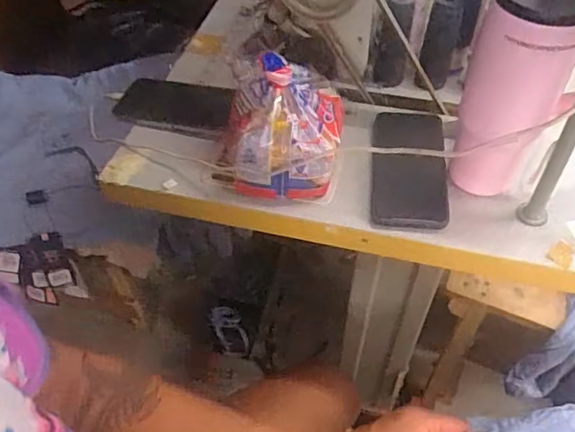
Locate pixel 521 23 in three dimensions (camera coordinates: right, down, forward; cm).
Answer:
(18.6, -15.2, 42.6)

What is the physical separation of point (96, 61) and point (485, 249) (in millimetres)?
849

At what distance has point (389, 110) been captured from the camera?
663 mm

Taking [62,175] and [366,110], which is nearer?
[366,110]

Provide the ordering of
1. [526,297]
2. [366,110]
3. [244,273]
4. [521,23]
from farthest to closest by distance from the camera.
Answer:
[244,273] → [526,297] → [366,110] → [521,23]

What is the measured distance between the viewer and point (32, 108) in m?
0.932

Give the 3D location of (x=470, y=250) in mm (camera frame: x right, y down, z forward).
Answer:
(183, 34, 539)

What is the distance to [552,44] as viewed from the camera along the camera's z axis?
1.422 feet

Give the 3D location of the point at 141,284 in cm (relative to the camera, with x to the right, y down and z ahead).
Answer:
(-31.7, 14.8, 117.1)

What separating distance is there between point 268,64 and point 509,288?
21.51 inches

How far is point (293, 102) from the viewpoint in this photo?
54.9cm

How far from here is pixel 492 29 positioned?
0.447 m

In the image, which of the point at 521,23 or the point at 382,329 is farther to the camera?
the point at 382,329

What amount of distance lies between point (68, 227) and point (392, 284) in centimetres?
52.6

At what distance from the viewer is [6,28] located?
1043 millimetres

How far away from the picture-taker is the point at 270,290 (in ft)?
4.214

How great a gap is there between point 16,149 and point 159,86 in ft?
1.124

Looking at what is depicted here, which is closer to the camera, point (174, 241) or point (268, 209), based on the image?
point (268, 209)

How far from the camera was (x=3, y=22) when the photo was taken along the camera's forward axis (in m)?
1.039

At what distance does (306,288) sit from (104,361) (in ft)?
2.948

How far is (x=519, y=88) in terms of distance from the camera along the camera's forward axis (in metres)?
0.472

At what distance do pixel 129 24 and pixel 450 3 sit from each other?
2.064ft

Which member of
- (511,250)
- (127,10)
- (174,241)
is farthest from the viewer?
(174,241)
